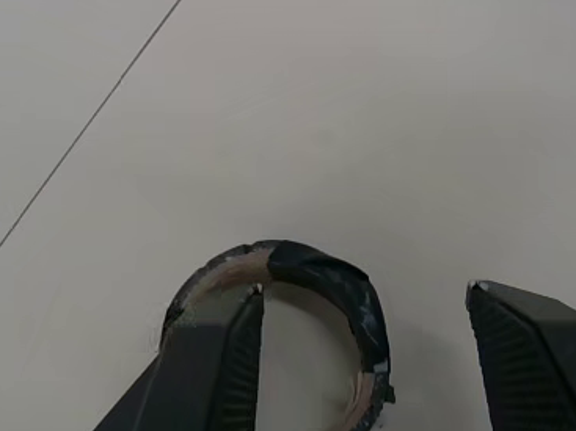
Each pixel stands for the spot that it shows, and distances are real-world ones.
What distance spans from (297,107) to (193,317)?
0.080 m

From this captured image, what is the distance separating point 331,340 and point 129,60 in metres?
0.096

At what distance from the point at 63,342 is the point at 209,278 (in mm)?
36

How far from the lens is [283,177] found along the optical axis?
13.6 centimetres

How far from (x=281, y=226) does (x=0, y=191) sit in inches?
2.85

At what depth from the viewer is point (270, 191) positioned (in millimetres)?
135

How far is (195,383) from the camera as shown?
0.217 ft

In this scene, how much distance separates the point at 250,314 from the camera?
0.083m

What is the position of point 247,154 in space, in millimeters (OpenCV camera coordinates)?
(-10, -14, 142)

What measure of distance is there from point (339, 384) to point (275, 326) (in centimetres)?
1.7

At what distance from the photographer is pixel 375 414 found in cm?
10.1

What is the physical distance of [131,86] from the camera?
0.529ft

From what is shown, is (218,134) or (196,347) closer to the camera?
(196,347)

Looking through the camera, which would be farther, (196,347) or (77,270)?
(77,270)

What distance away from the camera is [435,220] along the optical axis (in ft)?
0.405

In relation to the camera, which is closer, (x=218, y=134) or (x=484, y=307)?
(x=484, y=307)

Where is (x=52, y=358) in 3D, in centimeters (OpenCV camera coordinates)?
(-4.9, 3.0, 12.9)

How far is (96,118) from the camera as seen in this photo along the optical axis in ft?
0.519

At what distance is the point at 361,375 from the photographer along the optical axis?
4.15 inches

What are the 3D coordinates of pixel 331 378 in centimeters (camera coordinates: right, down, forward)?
(0.8, 2.9, 10.9)
